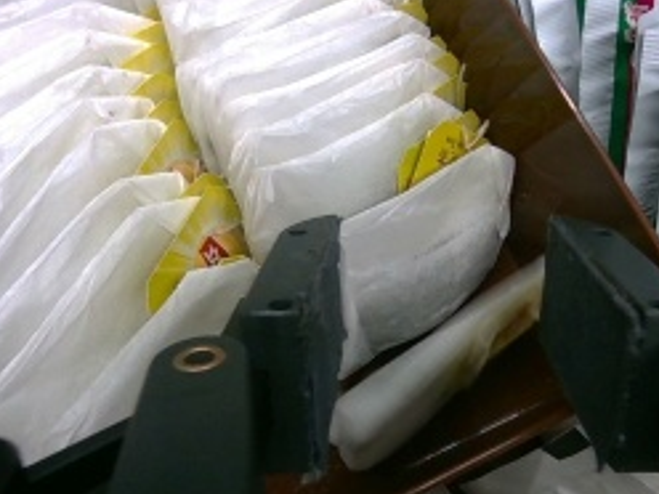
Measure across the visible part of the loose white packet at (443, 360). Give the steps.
Real span ~ 1.2 cm
Edges: (427, 338), (463, 388)
Span in pixels = sqrt((463 - 427)**2 + (388 - 338)**2) = 62 px
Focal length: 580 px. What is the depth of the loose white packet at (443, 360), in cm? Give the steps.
Distance from the camera = focal length * real span / span in pixels = 580 * 1.2 / 62 = 11.2 cm
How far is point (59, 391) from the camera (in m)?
0.095
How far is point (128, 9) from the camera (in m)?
0.119
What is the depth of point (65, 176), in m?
0.102
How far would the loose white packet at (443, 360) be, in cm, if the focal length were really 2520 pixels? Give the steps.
Distance from the camera = focal length * real span / span in pixels = 2520 * 1.2 / 62 = 48.8 cm
